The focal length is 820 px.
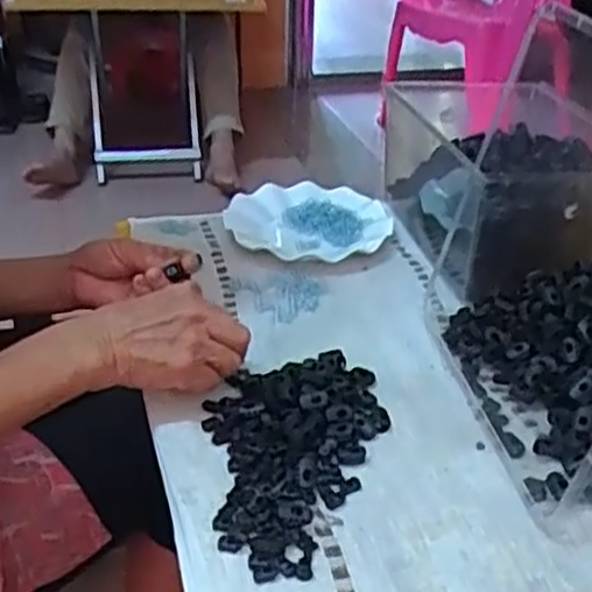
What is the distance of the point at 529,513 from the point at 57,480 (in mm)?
368

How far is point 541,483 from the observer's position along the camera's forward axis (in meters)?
0.576

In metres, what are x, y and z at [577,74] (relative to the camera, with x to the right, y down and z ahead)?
(0.884, -0.696, 2.577)

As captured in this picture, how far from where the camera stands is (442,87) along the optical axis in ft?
8.377

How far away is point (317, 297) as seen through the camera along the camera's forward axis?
0.784 meters

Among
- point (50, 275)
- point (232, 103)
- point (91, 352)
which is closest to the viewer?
point (91, 352)

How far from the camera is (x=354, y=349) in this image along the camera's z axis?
0.706 metres

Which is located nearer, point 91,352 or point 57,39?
point 91,352

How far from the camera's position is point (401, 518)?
0.546m

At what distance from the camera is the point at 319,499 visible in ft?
1.825

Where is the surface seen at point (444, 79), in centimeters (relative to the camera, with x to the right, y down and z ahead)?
(45.6, -66.1, 252.7)

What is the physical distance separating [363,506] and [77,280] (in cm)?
33.7

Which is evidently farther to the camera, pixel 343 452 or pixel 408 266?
pixel 408 266

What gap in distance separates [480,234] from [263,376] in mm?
239

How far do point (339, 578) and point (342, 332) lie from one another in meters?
0.273

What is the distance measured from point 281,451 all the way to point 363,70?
226.4 centimetres

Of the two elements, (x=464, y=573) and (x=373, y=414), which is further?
(x=373, y=414)

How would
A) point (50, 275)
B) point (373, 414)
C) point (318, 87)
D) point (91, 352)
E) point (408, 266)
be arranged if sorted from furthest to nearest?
point (318, 87), point (408, 266), point (50, 275), point (373, 414), point (91, 352)

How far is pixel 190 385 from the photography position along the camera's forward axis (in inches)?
24.46

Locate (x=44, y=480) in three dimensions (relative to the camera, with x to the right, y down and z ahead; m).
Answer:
(-0.201, 0.148, 0.655)

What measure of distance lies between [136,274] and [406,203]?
37.6 cm

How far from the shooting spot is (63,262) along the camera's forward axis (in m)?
0.736

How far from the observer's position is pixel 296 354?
678mm
